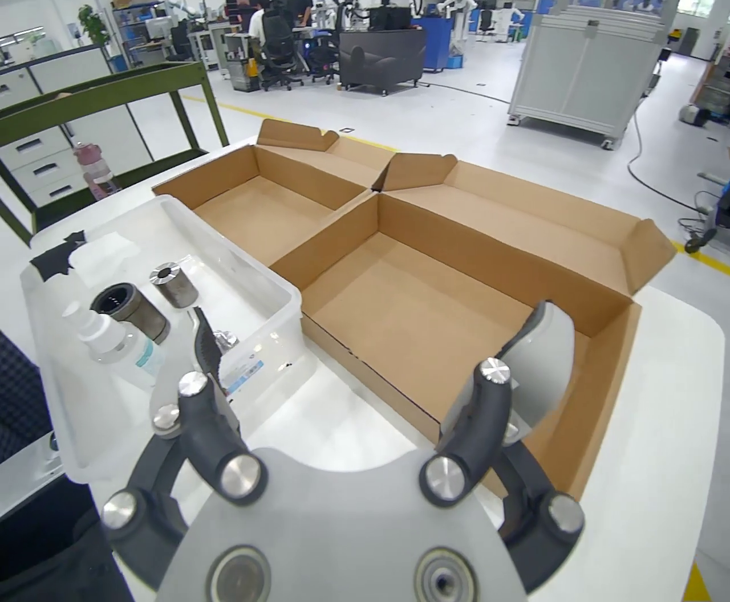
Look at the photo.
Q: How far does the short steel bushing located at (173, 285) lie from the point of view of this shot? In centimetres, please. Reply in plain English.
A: Relative to the camera, the short steel bushing located at (173, 285) sits at a depth of 33.6 centimetres.
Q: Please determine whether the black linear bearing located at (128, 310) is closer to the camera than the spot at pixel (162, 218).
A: Yes.
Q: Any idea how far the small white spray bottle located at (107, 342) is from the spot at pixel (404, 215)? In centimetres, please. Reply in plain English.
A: The actual distance between the small white spray bottle located at (107, 342) and the spot at pixel (404, 215) is close to 35.0 centimetres.
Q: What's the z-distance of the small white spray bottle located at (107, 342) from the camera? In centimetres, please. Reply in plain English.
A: The z-distance from the camera to the small white spray bottle located at (107, 342) is 21.1 centimetres.
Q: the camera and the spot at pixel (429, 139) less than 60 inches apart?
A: No.
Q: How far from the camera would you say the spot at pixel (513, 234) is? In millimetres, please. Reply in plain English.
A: In camera coordinates, the spot at pixel (513, 234) has a depth of 338 millimetres.
